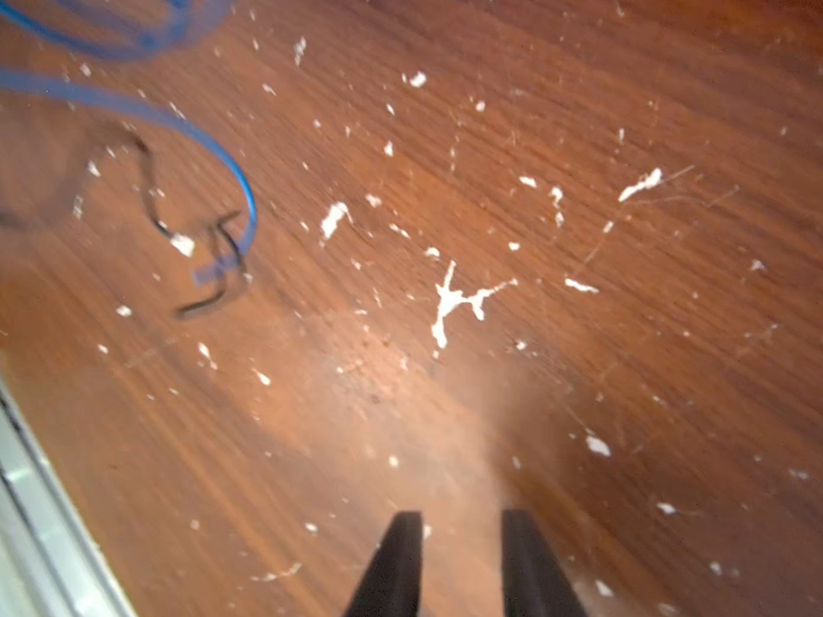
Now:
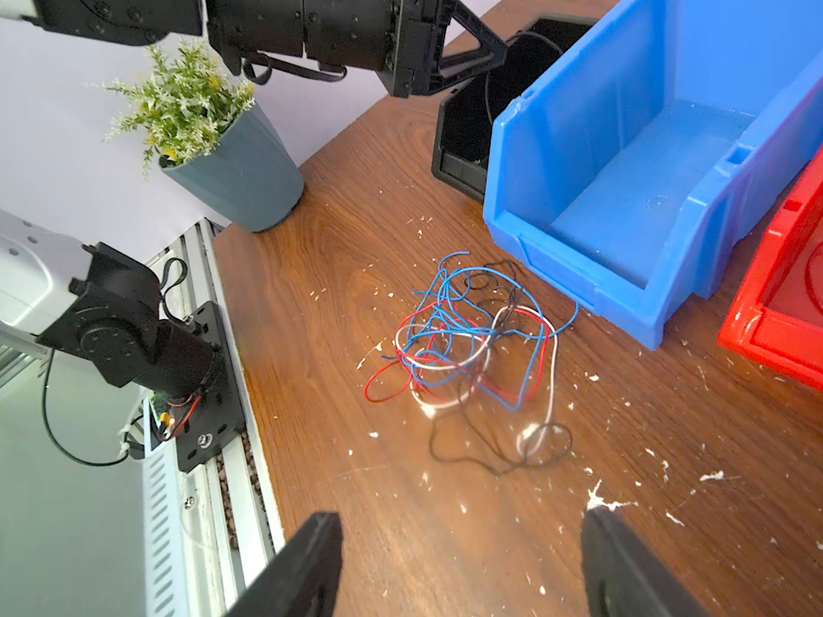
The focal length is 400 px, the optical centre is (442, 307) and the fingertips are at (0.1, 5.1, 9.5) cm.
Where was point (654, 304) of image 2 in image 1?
out of view
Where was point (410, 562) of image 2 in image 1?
[226, 488]
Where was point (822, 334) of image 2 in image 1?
out of view
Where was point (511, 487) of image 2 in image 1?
[321, 321]
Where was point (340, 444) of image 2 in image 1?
[88, 341]
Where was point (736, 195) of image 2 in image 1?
out of view
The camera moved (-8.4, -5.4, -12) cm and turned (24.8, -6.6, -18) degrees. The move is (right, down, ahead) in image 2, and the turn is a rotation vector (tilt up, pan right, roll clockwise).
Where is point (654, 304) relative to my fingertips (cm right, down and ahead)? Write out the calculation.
Match in image 1: out of view, so can't triangulate
Estimated depth: about 22.1 cm
Right of the camera = (x - centre x) * depth / focal length = (654 - 442) * 22.1 / 400 = 11.7 cm
Down from the camera = (y - centre y) * depth / focal length = (304 - 307) * 22.1 / 400 = -0.2 cm
Offset = (right, down, depth) - fingertips = (11.7, -0.2, 22.1) - (0.1, 5.1, 9.5) = (11.6, -5.3, 12.6) cm
Would the fingertips close on that exact spot? no
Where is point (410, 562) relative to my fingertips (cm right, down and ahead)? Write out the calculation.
Match in image 1: (226, 488)
Lens distortion: small
With the camera's turn undone = (226, 488) rotated by (-24.8, 6.6, 18) degrees = (142, 634)
Parallax in x = 142 - 410 = -268 px
Pixels from centre = 142 - 442 = -300 px
Depth = (focal length * move right - pixels from centre * move ahead) / parallax = (400 * (-8.4) - (-300) * (-12)) / (-268) = (-3360 - 3600) / (-268) = -6960 / (-268) = 26.0 cm
Right of the camera: about -2.1 cm
Down from the camera: about 15.5 cm
Offset = (right, down, depth) - fingertips = (-2.1, 15.5, 26.0) - (0.1, 5.1, 9.5) = (-2.2, 10.4, 16.5) cm
Would the fingertips close on that exact spot? no
